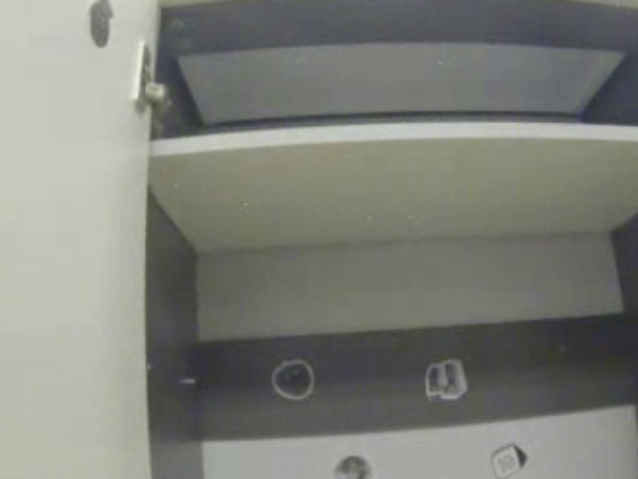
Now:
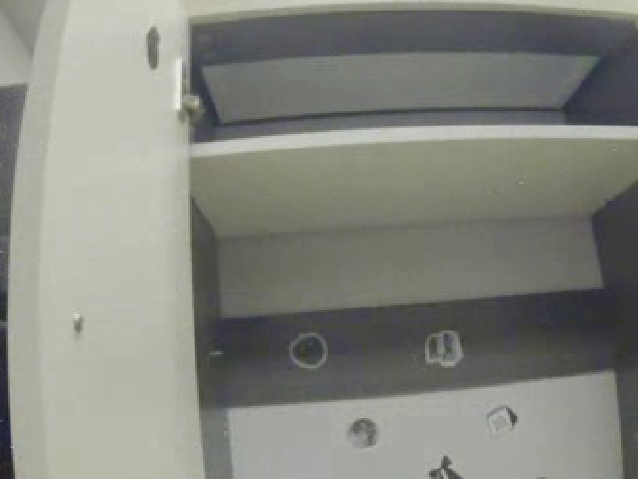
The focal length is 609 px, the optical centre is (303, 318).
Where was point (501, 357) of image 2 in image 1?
[509, 390]
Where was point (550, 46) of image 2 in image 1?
[570, 40]
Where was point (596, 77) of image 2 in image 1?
[621, 77]
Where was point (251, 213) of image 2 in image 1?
[231, 223]
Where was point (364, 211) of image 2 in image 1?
[359, 223]
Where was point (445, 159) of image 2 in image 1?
[452, 163]
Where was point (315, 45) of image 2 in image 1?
[305, 32]
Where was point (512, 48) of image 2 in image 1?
[528, 41]
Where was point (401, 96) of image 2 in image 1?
[403, 95]
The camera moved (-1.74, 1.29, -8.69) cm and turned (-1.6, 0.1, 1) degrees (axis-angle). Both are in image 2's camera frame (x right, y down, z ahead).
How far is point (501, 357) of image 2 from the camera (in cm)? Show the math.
Match in image 1: (509, 390)
Lens distortion: too large to triangulate
Depth by eye ≈ 77.6 cm
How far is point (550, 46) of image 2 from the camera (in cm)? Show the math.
Match in image 1: (570, 40)
Lens distortion: too large to triangulate
Depth by eye ≈ 61.3 cm
